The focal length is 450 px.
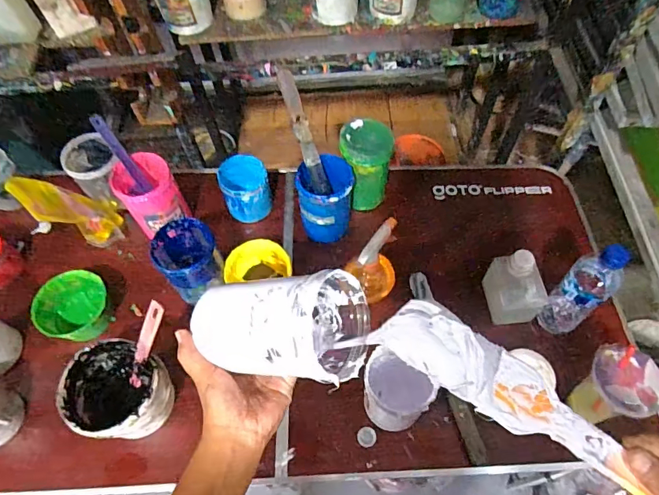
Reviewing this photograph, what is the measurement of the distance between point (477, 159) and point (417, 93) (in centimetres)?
33.7

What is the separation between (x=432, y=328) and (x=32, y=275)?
2.773 feet

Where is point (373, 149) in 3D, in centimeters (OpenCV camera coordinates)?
(7.9, -17.3, 79.4)

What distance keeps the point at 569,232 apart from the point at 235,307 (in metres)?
0.750

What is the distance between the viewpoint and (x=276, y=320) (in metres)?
0.384

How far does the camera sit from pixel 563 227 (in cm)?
90.1

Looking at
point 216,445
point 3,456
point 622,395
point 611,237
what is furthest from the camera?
point 611,237

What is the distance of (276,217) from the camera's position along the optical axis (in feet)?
2.981

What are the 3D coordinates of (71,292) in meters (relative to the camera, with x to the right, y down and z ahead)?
(-0.441, 0.078, 0.796)

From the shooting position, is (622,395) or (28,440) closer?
(622,395)

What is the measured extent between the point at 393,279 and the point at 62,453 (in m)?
0.593

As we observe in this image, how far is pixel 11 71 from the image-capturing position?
0.994 m

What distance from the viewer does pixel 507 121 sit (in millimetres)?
1627

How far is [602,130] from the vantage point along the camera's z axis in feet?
2.800

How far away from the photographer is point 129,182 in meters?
0.799

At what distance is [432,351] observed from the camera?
32.7 centimetres

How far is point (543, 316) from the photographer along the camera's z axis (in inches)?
30.01

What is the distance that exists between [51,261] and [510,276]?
2.815 ft

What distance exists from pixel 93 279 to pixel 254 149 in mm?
1031

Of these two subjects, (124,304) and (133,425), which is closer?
(133,425)

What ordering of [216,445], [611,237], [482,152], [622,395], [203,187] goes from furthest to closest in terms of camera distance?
[482,152] > [611,237] > [203,187] > [622,395] > [216,445]

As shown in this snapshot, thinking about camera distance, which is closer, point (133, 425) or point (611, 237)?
point (133, 425)

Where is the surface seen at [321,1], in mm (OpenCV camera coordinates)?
(-16, -527, 969)
